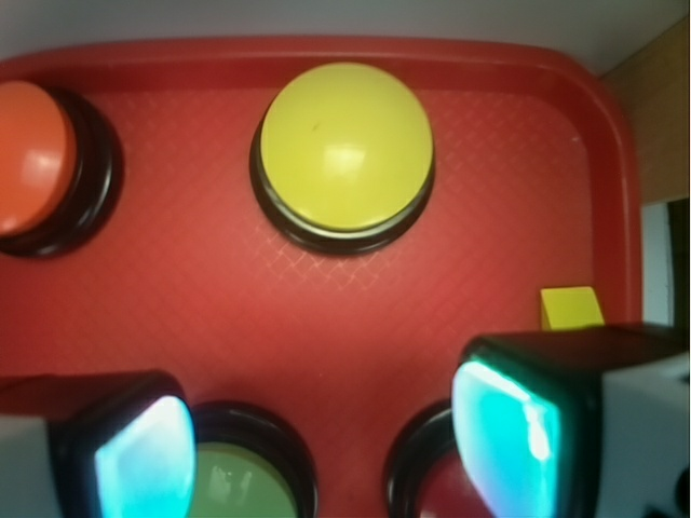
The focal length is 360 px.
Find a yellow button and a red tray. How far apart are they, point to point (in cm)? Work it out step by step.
Yellow button: at (347, 145), depth ≈ 13.9 cm
Red tray: at (188, 288), depth ≈ 17.4 cm
Difference across the image ≈ 9.6 cm
Depth difference = 17.4 − 13.9 = 3.5 cm
Straight-line distance = √(difference across the image² + depth difference²) = √(9.6² + 3.5²) = 10.2 cm
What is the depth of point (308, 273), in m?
0.175
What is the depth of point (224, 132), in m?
0.178
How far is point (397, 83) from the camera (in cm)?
14.7
